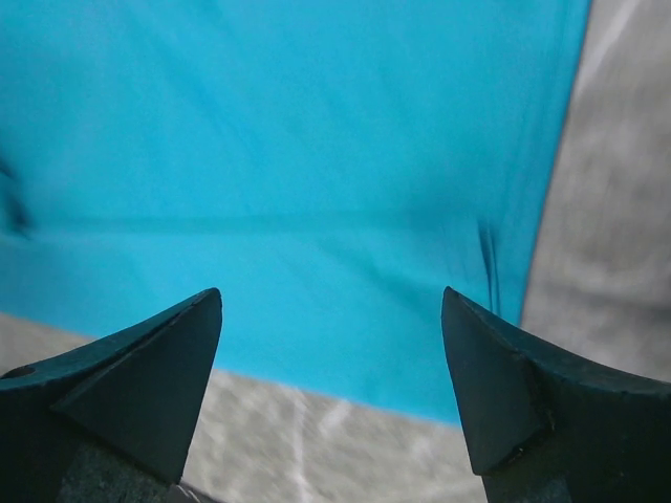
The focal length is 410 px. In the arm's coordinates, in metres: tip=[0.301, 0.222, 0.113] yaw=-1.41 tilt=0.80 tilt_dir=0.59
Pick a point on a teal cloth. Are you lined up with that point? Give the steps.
Teal cloth: at (329, 161)
Where the gripper would land, going straight down: (398, 258)
Offset right in the picture ≈ -0.041 m
Offset up in the picture ≈ 0.053 m
Picture right, in the arm's axes = (cos(yaw), sin(yaw)) = (cos(-1.41), sin(-1.41)) = (0.160, -0.987)
Picture up, in the arm's axes = (-sin(yaw), cos(yaw)) = (0.987, 0.160)
Move = offset right × picture right + offset up × picture up = -0.041 × (0.160, -0.987) + 0.053 × (0.987, 0.160) = (0.046, 0.049) m
Target = tip + move = (0.301, 0.222) + (0.046, 0.049) = (0.347, 0.271) m
Distance to move = √(0.046² + 0.049²) = 0.067 m
Lined up (within 0.02 m)? 0.067 ≥ 0.02, so no
